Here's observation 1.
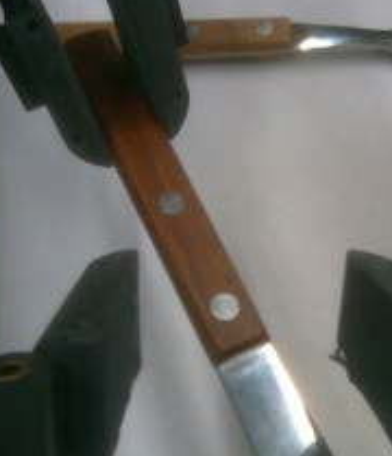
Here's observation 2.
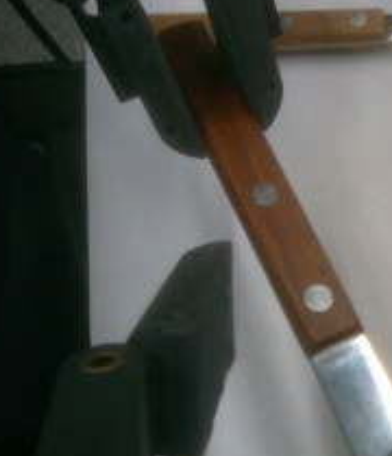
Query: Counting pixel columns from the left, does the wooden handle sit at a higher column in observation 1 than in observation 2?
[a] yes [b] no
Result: b
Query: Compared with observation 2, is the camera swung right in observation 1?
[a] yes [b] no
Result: a
